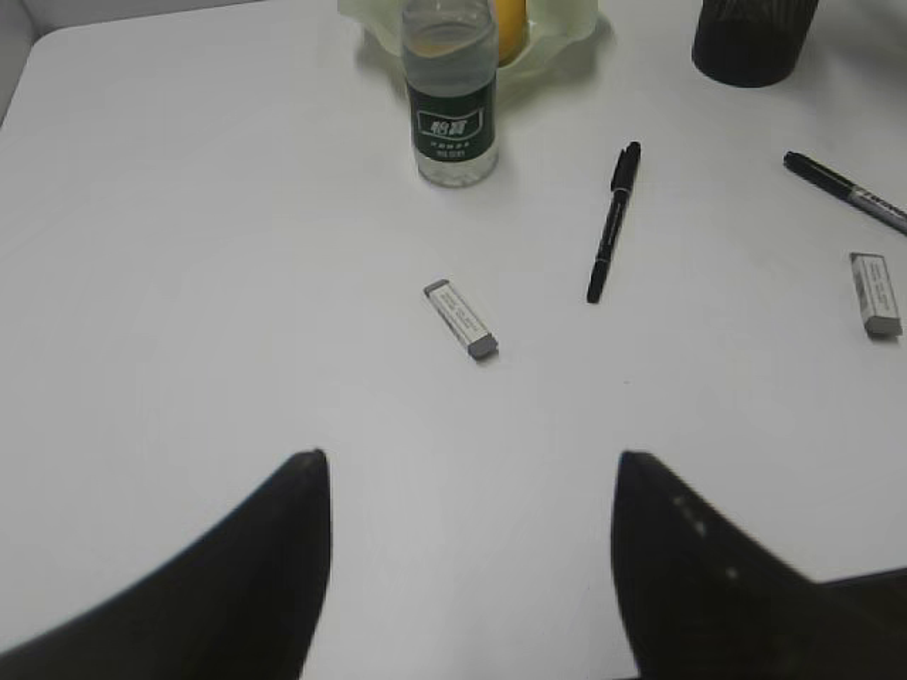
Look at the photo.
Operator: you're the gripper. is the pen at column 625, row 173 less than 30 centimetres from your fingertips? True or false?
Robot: False.
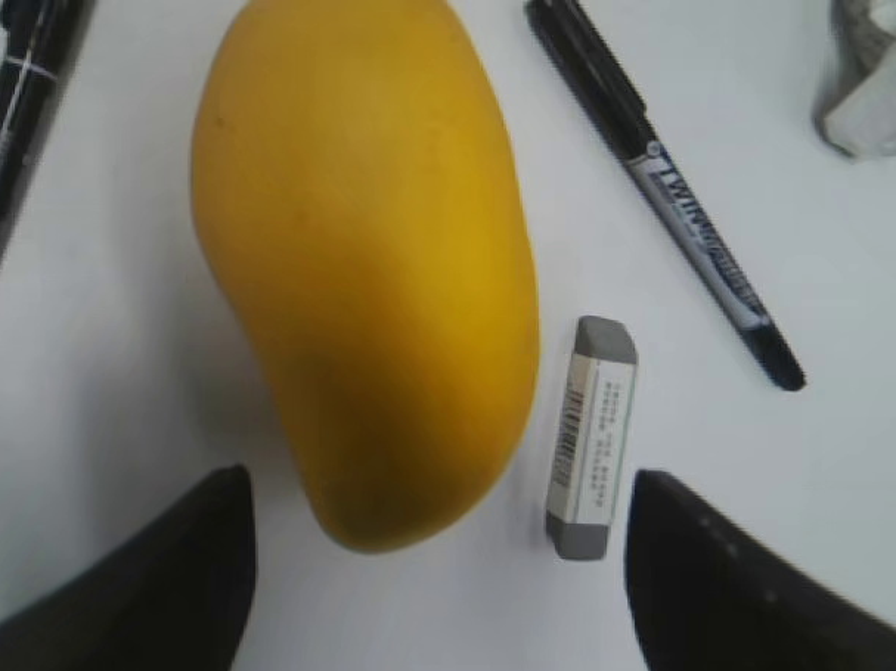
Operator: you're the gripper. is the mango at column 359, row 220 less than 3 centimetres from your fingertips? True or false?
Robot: False.
